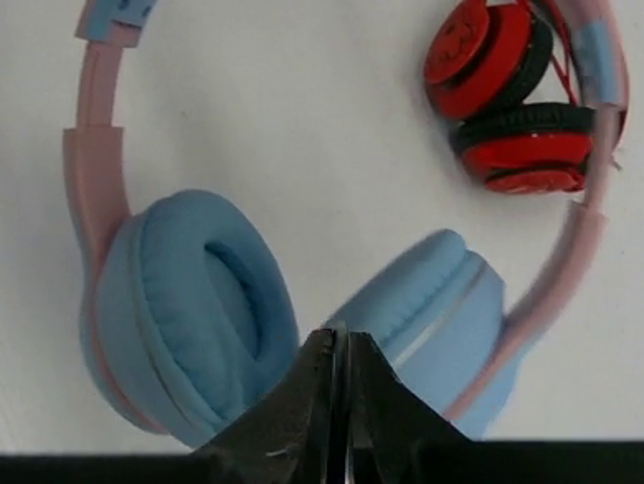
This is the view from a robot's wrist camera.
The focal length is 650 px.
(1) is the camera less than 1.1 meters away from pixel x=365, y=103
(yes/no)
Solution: Yes.
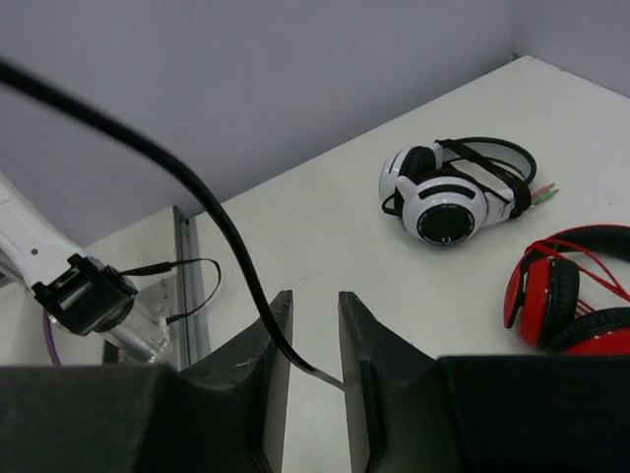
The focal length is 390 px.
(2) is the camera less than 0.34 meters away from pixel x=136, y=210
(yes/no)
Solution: No.
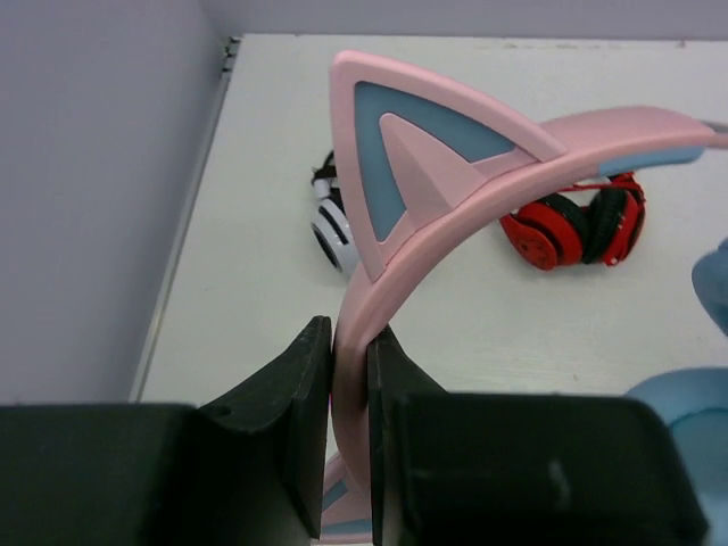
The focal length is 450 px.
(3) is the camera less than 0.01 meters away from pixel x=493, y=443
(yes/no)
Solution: No.
